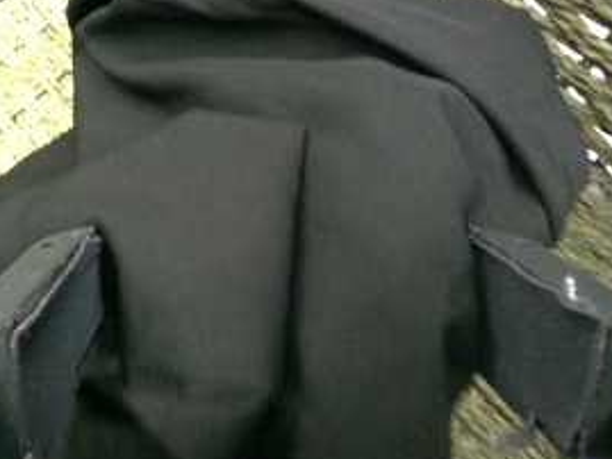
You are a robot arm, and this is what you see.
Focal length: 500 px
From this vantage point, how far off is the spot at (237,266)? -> Along the camera's viewing axis, the spot at (237,266) is 9.4 cm out.
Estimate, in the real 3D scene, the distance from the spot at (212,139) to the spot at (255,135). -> As the crow flies, the spot at (212,139) to the spot at (255,135) is 1.1 cm.
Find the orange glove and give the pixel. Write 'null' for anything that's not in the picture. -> null
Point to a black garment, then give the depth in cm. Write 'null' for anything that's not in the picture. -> (294,230), 9.9 cm
